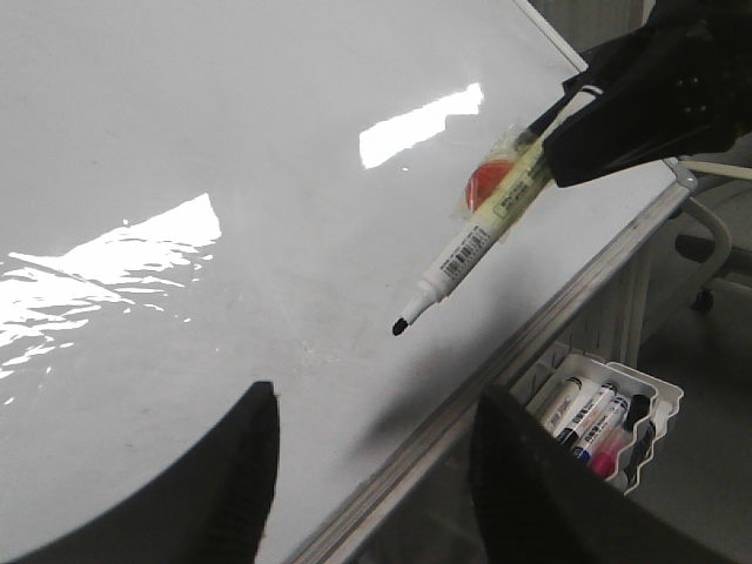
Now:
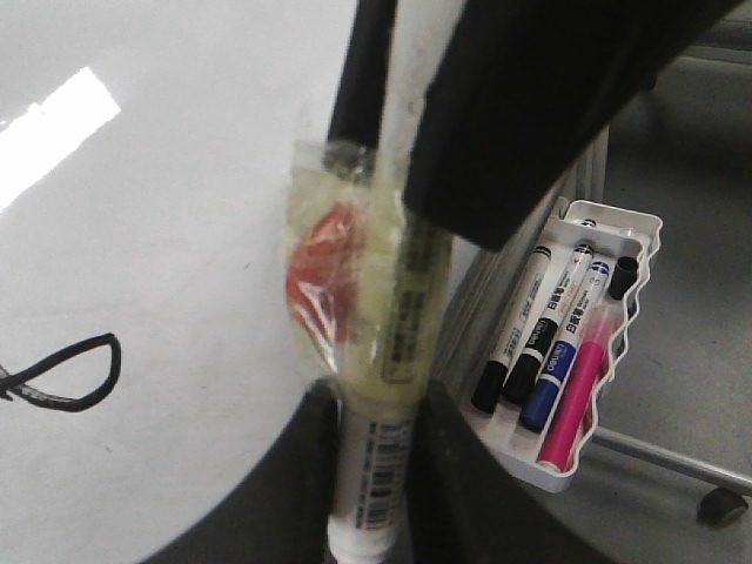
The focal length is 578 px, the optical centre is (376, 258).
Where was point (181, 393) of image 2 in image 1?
[346, 334]
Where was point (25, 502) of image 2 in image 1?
[267, 356]
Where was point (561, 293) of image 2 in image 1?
[584, 413]
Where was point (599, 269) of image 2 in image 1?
[619, 403]
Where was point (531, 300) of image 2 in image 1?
[560, 413]
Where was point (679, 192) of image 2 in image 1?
[725, 412]
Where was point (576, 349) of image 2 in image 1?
[590, 454]
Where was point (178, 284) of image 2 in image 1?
[353, 281]
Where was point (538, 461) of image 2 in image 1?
hidden
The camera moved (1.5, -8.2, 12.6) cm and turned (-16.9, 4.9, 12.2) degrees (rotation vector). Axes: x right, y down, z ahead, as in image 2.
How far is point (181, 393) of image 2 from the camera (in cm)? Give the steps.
Same point in image 1: (346, 334)
Lens distortion: small
Without the rotation = (346, 334) rotated by (16.9, -4.9, -12.2) degrees = (295, 173)
Shift in y = 173 - 393 = -220 px
Pixels from centre = 173 - 258 = -85 px
Depth = (focal length * move down - pixels from centre * move ahead) / shift = (578 * (-8.2) - (-85) * 12.6) / (-220) = (-4739.6 - (-1071)) / (-220) = -3668.6 / (-220) = 16.7 cm
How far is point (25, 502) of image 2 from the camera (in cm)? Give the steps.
Same point in image 1: (267, 356)
Lens distortion: small
Without the rotation = (267, 356) rotated by (16.9, -4.9, -12.2) degrees = (222, 212)
Shift in y = 212 - 502 = -290 px
Pixels from centre = 212 - 258 = -46 px
Depth = (focal length * move down - pixels from centre * move ahead) / shift = (578 * (-8.2) - (-46) * 12.6) / (-290) = (-4739.6 - (-579.6)) / (-290) = -4160 / (-290) = 14.3 cm
